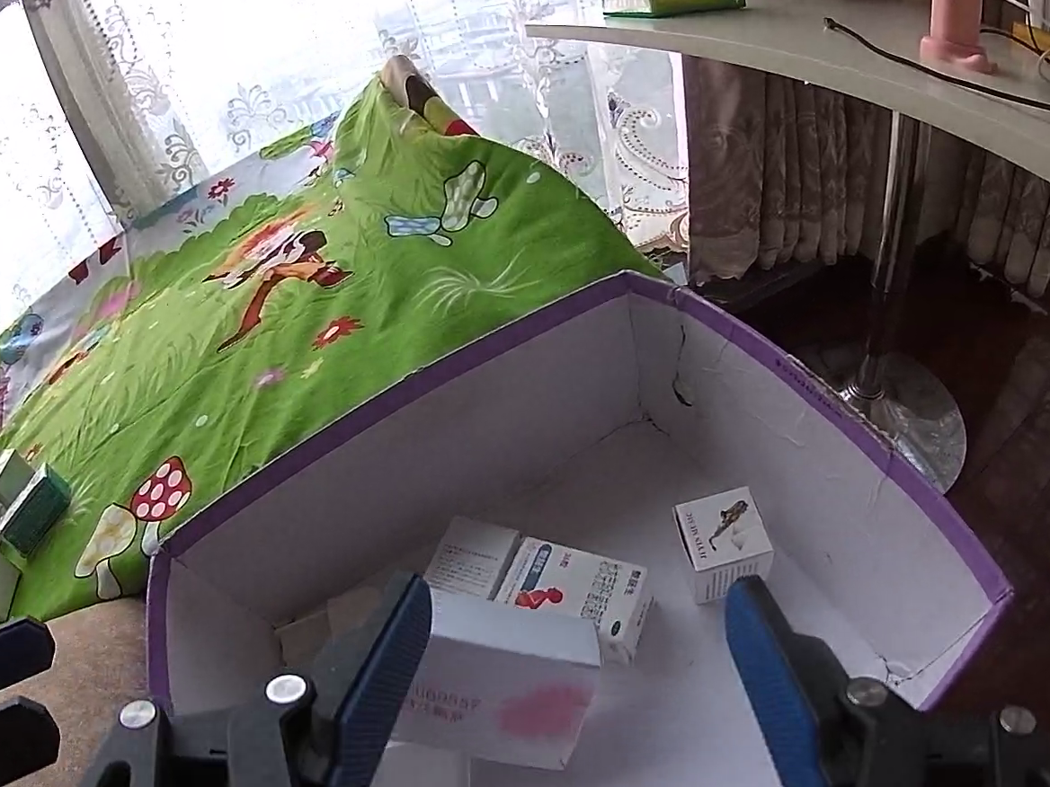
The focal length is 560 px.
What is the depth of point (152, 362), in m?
0.372
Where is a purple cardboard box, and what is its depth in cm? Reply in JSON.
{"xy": [410, 407], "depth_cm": 26.5}
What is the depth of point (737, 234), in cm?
100.5
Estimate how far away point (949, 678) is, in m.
0.129
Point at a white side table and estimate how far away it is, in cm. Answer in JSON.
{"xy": [885, 74], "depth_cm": 24.6}
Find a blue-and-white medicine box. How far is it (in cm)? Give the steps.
Pixel: (580, 587)
Edge pixels: (513, 559), (645, 622)
Apparent size = √((645 − 513)² + (622 − 559)²) = 146 px
Real size ≈ 7.2 cm
Distance from the camera = focal length × real size / apparent size = 560 × 7.2 / 146 = 27.6 cm
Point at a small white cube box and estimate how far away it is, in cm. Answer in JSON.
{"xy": [720, 544], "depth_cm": 25.4}
